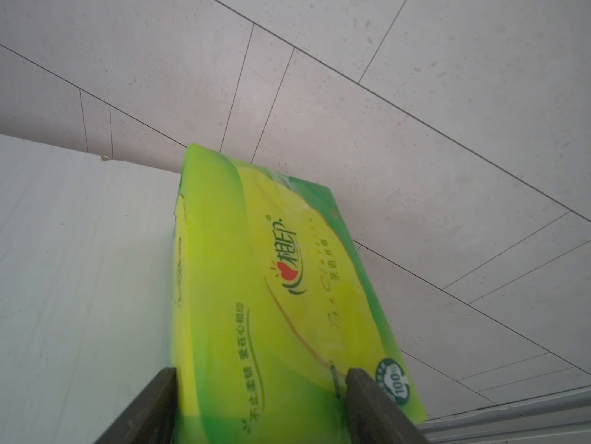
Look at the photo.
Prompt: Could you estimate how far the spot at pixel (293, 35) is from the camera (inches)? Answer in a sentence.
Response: In camera coordinates, the spot at pixel (293, 35) has a depth of 8.3 in.

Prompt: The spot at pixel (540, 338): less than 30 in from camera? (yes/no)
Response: Yes.

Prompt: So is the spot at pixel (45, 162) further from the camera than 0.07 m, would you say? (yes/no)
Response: Yes.

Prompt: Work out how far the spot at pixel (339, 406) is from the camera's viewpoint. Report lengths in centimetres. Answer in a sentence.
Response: The spot at pixel (339, 406) sits 8.2 cm from the camera.

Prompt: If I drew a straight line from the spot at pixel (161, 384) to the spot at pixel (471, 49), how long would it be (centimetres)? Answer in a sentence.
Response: The straight-line distance between the spot at pixel (161, 384) and the spot at pixel (471, 49) is 26.4 cm.

